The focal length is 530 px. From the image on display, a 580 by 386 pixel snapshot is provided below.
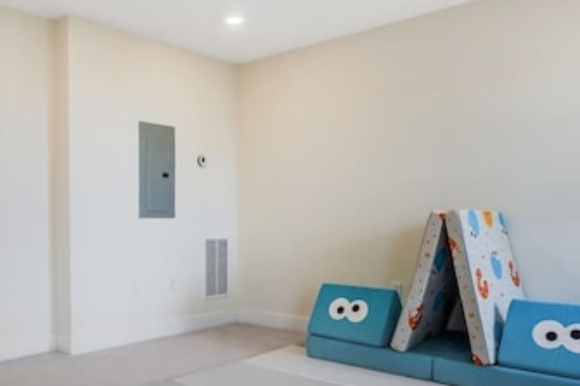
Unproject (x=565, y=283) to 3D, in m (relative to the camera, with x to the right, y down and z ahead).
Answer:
(1.72, 0.59, 3.75)

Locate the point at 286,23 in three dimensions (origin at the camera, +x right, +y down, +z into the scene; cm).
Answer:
(-6, -133, 430)

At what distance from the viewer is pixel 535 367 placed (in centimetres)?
307

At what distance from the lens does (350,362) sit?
3.64 metres

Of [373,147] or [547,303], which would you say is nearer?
[547,303]

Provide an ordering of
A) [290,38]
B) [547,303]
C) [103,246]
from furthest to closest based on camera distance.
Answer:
[290,38] > [103,246] > [547,303]

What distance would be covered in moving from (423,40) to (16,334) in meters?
3.77

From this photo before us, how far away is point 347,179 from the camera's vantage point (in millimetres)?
4631

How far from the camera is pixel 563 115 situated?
12.6ft

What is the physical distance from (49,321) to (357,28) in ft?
11.1

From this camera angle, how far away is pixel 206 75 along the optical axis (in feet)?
16.5

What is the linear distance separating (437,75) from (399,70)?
0.99 feet

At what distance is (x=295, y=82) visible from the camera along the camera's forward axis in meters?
4.96

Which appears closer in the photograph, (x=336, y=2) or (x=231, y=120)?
(x=336, y=2)

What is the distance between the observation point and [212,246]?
4.97m

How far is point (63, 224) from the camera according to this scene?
374 centimetres

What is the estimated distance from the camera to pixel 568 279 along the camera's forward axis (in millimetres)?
3742

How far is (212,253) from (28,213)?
1826 mm

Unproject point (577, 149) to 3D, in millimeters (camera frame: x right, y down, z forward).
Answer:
(1780, -261, 3776)

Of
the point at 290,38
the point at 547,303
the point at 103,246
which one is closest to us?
the point at 547,303

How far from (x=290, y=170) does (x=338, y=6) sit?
151 centimetres

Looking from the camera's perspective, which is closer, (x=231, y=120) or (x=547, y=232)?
(x=547, y=232)

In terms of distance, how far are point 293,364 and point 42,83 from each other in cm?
277
